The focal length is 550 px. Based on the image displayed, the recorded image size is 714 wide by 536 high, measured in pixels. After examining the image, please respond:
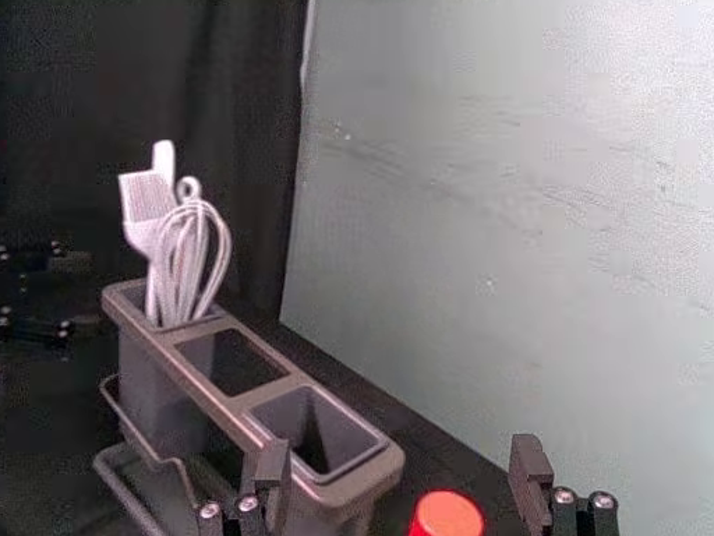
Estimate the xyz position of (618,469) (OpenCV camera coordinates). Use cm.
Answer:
(36.3, 27.9, 76.0)

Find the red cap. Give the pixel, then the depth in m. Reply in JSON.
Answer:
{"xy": [445, 521], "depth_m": 0.237}

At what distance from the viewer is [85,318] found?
0.45 m

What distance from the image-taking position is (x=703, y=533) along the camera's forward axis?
706 millimetres

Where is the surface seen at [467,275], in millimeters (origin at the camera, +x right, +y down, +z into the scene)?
(171, 12, 848)

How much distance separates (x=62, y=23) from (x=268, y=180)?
1.305ft

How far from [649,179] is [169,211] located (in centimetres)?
56.6

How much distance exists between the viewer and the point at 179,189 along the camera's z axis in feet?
1.23

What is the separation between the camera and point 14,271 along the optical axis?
0.46m

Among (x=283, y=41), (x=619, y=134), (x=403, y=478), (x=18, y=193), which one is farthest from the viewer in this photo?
(x=283, y=41)

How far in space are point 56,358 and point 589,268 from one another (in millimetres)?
640

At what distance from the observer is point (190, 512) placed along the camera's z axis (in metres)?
0.41

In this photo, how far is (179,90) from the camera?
2.936 feet

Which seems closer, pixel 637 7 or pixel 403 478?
pixel 403 478

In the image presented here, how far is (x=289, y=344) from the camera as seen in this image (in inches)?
25.58

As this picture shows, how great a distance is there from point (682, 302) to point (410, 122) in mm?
456

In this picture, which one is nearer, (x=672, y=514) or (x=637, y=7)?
(x=637, y=7)

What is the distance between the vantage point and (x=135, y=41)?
0.82m
